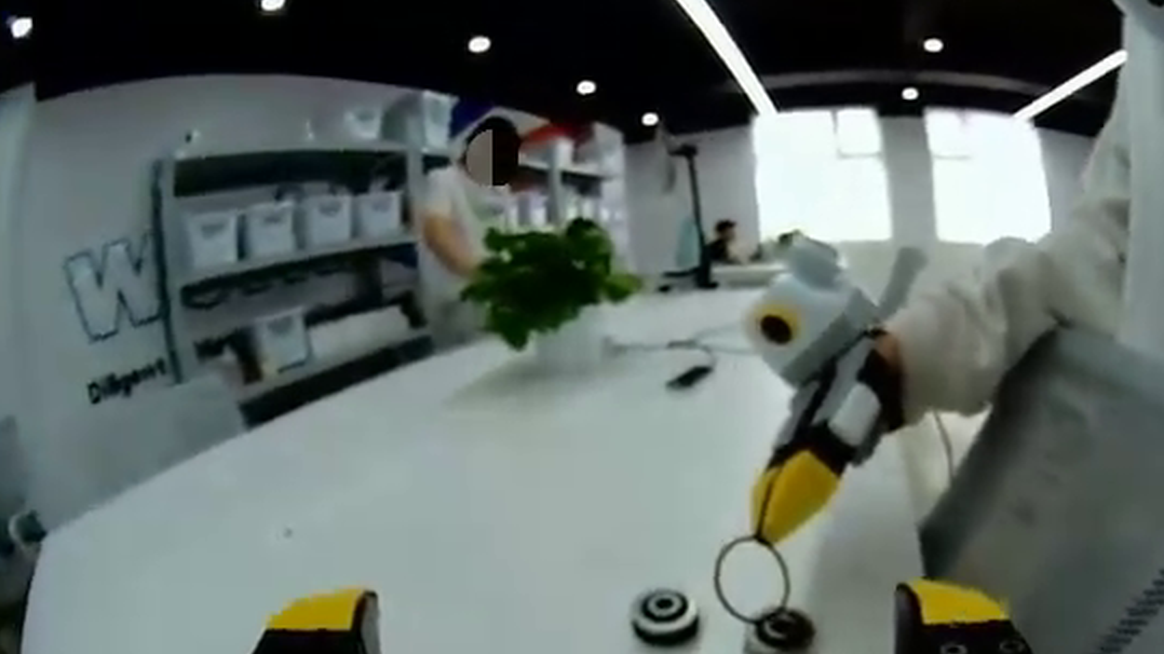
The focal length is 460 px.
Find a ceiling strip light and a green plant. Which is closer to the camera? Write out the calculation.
Ceiling strip light: pixel (694, 3), depth ≈ 213.2 cm
Green plant: pixel (536, 281), depth ≈ 83.1 cm
Depths: 83.1 < 213.2
Answer: green plant
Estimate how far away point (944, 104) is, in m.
3.62
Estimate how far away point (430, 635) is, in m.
0.27
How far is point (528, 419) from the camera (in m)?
0.68
